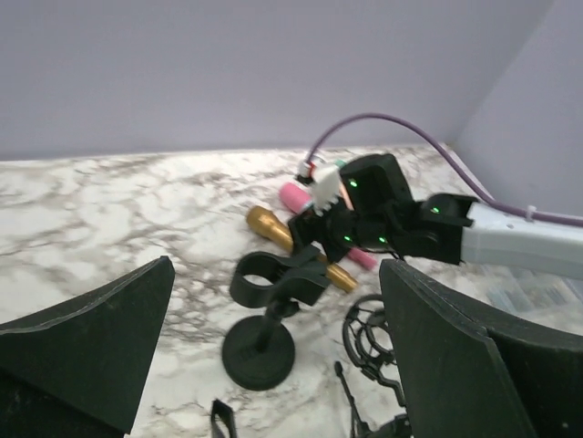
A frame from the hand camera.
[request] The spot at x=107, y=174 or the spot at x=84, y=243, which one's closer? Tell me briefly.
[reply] The spot at x=84, y=243.
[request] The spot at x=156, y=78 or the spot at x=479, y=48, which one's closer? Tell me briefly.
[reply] The spot at x=156, y=78.
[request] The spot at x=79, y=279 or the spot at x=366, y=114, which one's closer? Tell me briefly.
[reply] The spot at x=79, y=279.
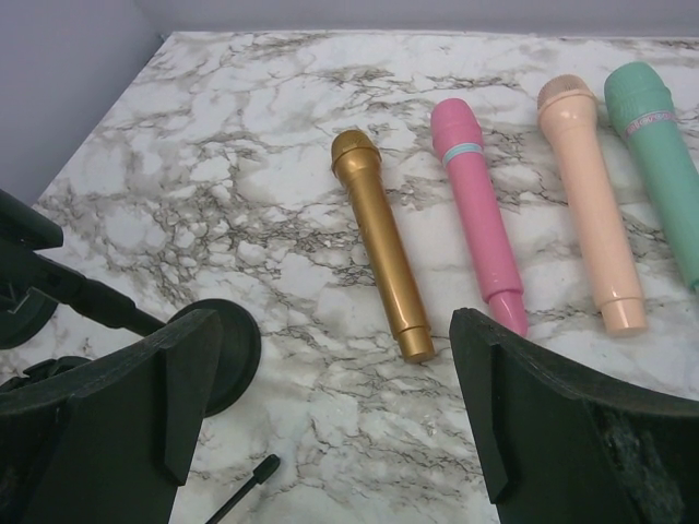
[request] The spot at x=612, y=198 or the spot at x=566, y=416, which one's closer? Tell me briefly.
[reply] The spot at x=566, y=416.
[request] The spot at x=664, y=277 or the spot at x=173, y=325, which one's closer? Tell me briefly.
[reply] The spot at x=173, y=325.
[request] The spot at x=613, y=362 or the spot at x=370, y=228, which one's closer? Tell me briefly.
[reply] The spot at x=613, y=362.
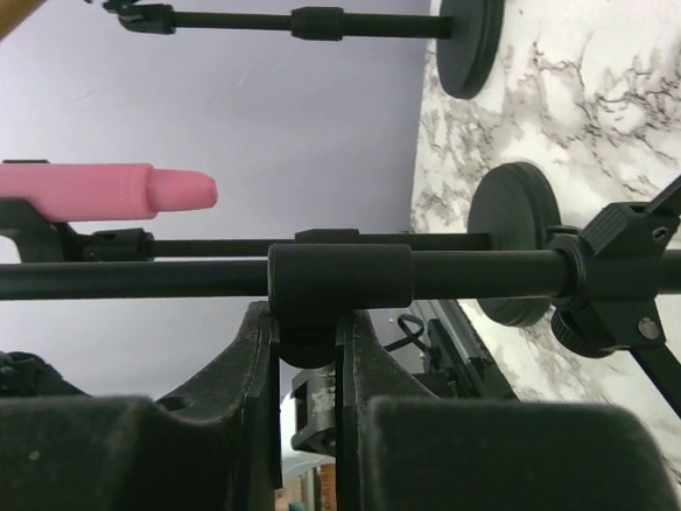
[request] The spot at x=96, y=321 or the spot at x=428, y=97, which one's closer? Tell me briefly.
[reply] The spot at x=428, y=97.
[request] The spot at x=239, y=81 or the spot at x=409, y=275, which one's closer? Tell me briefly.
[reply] The spot at x=409, y=275.
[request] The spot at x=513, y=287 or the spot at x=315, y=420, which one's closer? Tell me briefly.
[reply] The spot at x=513, y=287.
